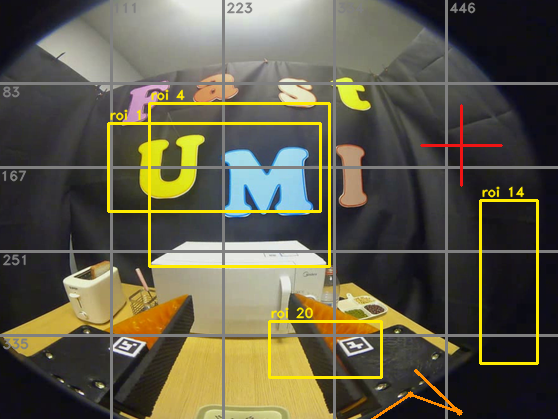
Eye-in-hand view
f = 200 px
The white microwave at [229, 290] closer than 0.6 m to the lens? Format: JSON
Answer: {"value": true}
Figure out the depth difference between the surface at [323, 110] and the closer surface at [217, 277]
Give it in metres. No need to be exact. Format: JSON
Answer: {"value_m": 0.44}
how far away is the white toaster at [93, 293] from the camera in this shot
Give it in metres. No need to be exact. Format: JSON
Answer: {"value_m": 0.31}
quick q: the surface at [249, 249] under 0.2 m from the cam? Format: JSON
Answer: {"value": false}
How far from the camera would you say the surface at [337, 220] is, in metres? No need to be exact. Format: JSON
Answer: {"value_m": 0.81}
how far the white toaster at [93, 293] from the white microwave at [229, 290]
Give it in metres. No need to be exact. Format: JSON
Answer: {"value_m": 0.38}
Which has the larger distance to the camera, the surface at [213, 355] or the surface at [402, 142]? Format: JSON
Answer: {"value": "surface at [402, 142]"}
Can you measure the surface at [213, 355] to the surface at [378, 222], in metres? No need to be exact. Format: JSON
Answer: {"value_m": 0.81}
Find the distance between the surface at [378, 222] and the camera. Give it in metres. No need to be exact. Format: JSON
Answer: {"value_m": 0.81}
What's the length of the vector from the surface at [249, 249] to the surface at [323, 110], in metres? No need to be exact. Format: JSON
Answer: {"value_m": 0.77}
